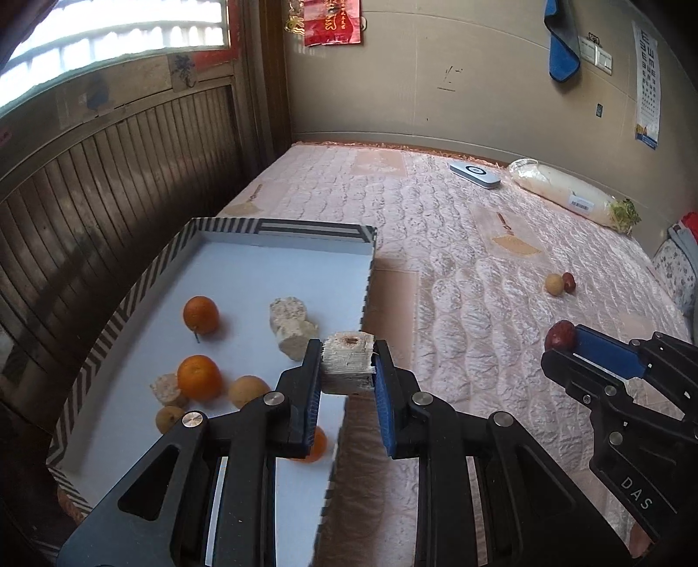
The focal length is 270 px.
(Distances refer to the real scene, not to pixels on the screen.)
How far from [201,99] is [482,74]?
28.42 inches

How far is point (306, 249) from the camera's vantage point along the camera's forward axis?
0.286 metres

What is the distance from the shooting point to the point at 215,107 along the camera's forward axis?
435mm

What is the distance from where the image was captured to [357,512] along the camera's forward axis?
12.0cm

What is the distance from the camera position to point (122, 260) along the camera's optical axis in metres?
0.294

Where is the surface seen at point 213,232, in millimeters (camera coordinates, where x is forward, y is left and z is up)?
(293, 159, 64)

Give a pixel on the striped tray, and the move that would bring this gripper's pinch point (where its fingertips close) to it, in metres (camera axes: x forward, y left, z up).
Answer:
(369, 279), offset (0.075, -0.019, 0.039)

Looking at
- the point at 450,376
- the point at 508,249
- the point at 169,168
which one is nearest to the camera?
the point at 450,376

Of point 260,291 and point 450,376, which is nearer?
point 450,376

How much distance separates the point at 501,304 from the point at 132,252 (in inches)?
19.27

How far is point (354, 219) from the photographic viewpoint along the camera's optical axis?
0.334 m

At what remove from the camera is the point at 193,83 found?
0.332 metres

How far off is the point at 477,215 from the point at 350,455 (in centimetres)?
34.8

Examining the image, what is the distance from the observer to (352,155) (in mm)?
512

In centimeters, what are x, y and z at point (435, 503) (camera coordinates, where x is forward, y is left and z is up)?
(4.2, -2.0, -4.7)

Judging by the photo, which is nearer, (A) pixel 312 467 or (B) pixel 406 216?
(A) pixel 312 467

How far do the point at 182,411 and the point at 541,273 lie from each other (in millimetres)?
385

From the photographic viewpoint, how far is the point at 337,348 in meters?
0.108
